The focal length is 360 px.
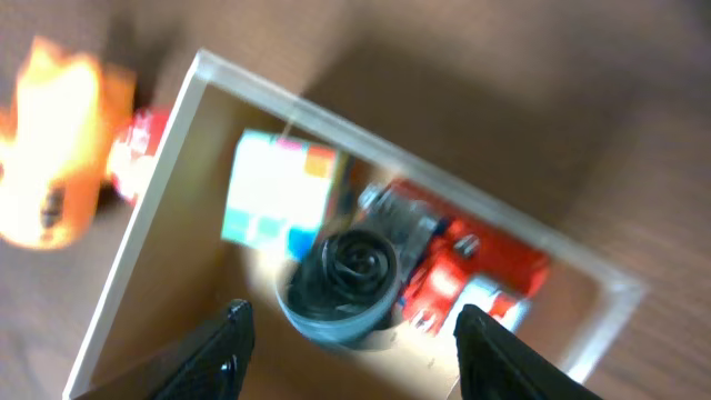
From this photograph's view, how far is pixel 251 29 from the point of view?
0.829ft

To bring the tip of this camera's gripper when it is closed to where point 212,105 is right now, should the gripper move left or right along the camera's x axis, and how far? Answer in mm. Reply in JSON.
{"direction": "left", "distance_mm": 67}

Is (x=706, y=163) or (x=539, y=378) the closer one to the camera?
(x=539, y=378)

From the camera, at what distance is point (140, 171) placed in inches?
8.27

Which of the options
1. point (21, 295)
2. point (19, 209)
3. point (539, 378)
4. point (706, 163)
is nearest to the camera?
point (539, 378)

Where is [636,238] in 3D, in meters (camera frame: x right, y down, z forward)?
(0.160, 0.022, 0.201)

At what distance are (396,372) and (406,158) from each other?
0.143 m

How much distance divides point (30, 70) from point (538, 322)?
0.364 meters

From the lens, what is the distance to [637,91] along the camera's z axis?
197 mm

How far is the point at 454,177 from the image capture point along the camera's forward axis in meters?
0.224

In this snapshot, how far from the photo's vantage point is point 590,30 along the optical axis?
200mm

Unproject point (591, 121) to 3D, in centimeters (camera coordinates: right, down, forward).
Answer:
(13.6, -4.4, 20.3)

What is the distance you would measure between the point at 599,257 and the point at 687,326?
0.185 feet

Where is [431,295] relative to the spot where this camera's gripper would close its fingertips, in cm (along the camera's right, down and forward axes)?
(3.6, 0.8, 6.6)

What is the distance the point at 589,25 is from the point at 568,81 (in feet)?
0.106

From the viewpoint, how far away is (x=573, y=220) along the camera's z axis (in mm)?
208

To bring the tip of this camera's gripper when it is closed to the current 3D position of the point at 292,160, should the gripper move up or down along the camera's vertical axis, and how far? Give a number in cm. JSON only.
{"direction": "up", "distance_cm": 5.5}

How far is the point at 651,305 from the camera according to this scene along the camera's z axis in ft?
0.659

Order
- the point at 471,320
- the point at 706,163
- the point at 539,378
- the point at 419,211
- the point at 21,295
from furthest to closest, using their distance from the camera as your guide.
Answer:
the point at 21,295 > the point at 706,163 > the point at 419,211 > the point at 471,320 > the point at 539,378

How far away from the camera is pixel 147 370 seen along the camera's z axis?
0.207 ft

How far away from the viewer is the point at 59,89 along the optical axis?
0.740 feet

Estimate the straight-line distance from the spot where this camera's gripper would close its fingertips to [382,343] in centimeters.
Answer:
16.1

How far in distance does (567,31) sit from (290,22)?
0.172 meters

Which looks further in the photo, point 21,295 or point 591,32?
point 21,295

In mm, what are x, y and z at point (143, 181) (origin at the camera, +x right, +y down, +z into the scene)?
(-123, -10, 211)

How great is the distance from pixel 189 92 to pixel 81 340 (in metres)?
0.285

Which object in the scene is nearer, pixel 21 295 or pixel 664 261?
pixel 664 261
